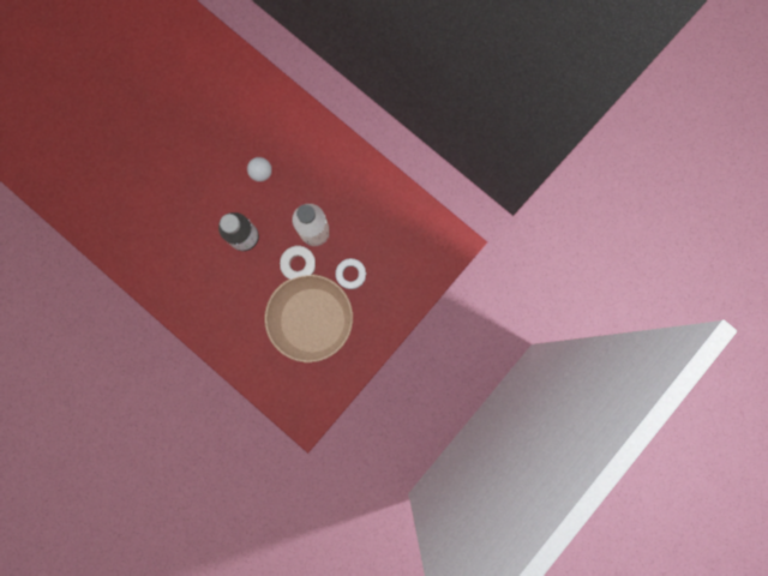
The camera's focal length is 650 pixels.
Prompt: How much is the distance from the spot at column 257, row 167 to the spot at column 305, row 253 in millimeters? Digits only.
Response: 177

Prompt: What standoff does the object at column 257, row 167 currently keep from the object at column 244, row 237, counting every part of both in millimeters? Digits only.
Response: 76

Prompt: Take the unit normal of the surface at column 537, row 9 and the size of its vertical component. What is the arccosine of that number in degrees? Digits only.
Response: 90

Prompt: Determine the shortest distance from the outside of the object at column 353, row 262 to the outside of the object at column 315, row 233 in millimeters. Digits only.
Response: 52

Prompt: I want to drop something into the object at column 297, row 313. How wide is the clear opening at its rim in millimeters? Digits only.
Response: 145

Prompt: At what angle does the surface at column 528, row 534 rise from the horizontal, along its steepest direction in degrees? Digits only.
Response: 90

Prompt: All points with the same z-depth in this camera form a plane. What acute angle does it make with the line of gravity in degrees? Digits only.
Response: 83

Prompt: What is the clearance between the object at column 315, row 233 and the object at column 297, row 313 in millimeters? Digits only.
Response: 62

